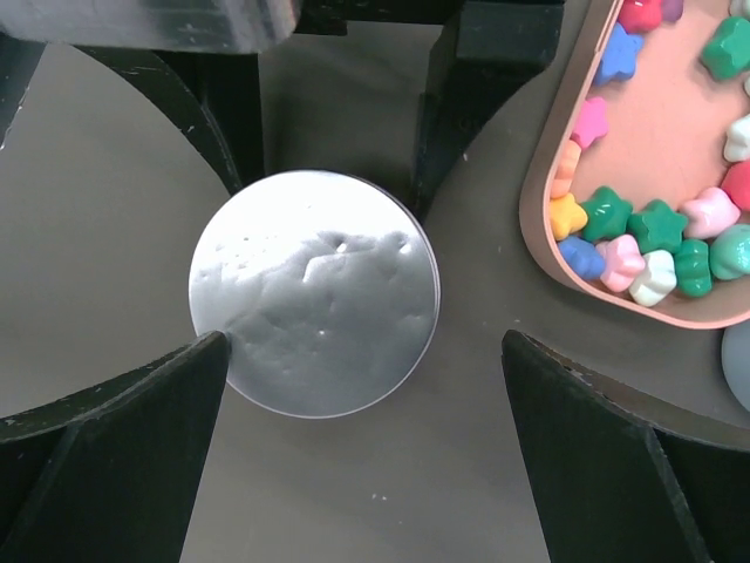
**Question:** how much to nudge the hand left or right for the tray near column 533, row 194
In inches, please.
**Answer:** 2.6in to the right

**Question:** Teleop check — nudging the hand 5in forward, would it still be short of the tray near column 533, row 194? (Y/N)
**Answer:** N

